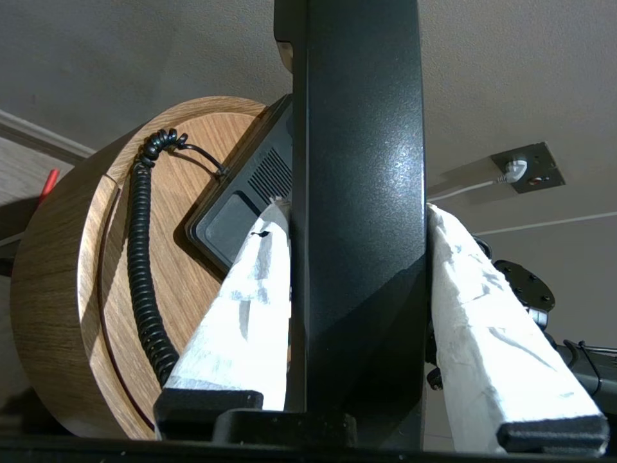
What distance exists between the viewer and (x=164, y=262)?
36.6 centimetres

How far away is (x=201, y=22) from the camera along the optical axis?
0.477 m

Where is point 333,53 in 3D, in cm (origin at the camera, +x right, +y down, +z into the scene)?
(0.6, -4.5, 10.7)

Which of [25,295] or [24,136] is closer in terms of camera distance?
[25,295]

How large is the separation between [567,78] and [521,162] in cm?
20.8

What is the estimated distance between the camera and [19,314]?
37.2 cm

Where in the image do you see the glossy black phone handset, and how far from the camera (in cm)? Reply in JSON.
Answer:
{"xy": [359, 193], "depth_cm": 10.4}

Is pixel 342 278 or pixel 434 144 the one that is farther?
pixel 434 144

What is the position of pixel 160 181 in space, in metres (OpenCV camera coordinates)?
(-0.130, -0.044, 0.376)

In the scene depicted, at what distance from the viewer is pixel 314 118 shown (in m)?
0.105

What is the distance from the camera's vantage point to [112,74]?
1.864ft

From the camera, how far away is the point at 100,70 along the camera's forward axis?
562mm

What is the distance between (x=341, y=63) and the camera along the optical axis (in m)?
0.107

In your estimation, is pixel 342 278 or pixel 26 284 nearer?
pixel 342 278

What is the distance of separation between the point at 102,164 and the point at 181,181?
65 millimetres

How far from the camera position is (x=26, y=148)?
809 mm

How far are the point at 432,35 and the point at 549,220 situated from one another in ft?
2.041
